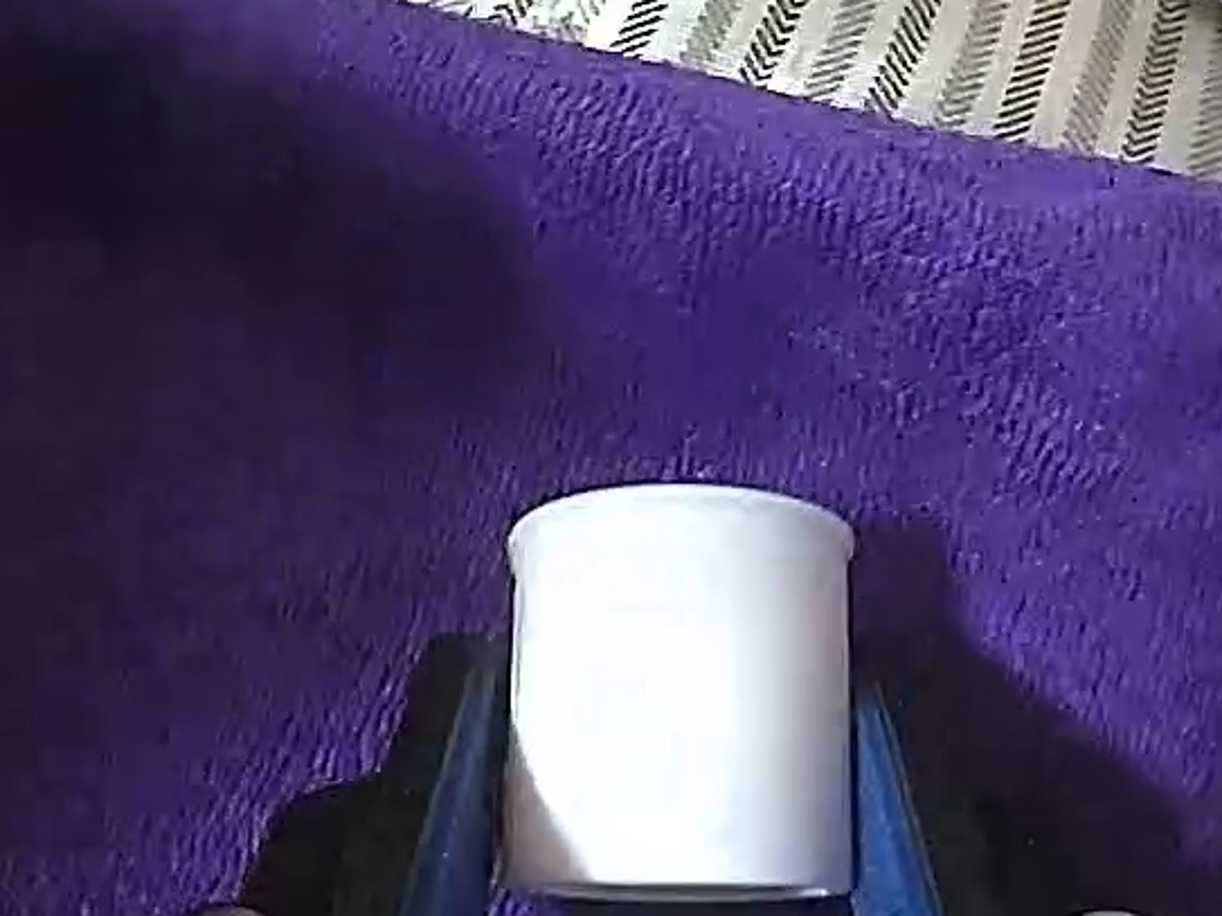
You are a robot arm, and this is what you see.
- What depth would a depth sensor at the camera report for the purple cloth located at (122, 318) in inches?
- about 5.6 inches
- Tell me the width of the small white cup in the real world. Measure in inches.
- about 1.0 inches
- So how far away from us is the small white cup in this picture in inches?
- about 4.1 inches
